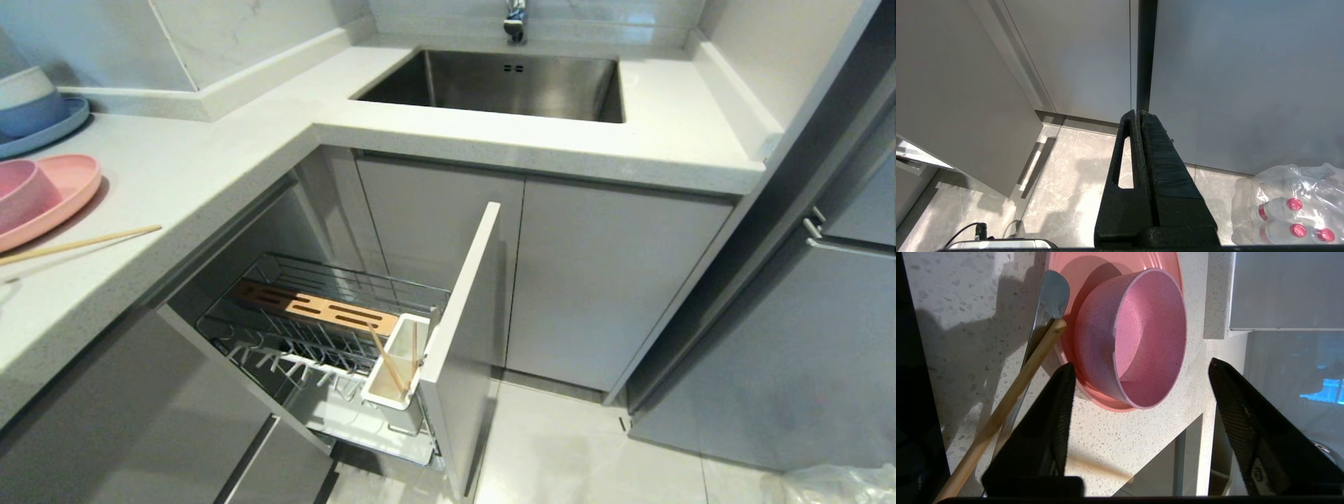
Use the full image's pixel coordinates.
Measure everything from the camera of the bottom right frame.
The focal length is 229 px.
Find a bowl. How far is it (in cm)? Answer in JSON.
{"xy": [1137, 336], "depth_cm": 24.3}
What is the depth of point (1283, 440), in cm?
8.1
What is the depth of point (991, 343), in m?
0.140
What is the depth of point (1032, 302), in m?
0.158
